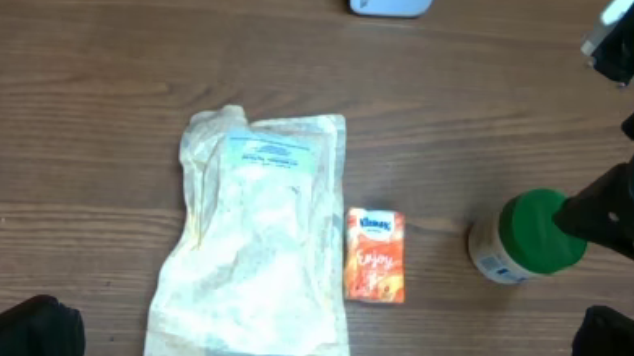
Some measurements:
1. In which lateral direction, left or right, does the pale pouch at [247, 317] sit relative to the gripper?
left
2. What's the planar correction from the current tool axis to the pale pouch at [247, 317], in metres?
0.058 left; 0.226 down
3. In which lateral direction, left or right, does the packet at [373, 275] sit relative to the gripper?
right
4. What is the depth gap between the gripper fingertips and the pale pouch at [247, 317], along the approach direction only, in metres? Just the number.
0.231
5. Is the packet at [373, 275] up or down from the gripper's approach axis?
down
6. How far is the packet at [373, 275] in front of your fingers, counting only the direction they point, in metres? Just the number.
0.268
